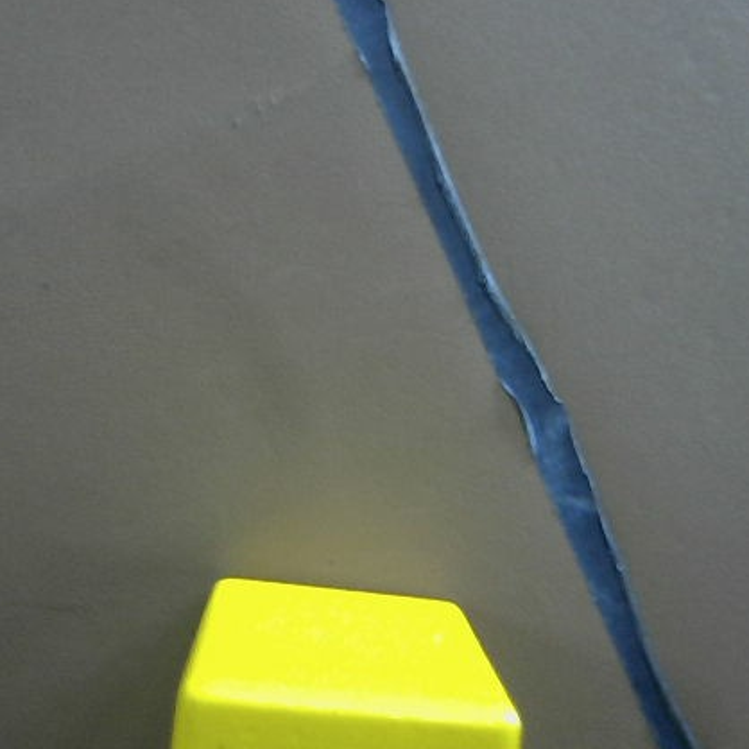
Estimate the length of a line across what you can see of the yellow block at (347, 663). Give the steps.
Actual size ≈ 5.1 cm
Edge pixels: (189, 663), (490, 663)
Apparent size = 490 − 189 = 301 px
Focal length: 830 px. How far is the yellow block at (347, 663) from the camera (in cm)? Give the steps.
Distance = focal length × actual size / apparent size = 830 × 5.1 / 301 = 14.1 cm
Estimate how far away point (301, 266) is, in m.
0.169
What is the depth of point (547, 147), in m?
0.170
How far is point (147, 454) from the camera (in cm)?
16.8
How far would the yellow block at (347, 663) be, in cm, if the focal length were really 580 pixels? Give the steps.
Distance = focal length × actual size / apparent size = 580 × 5.1 / 301 = 9.8 cm
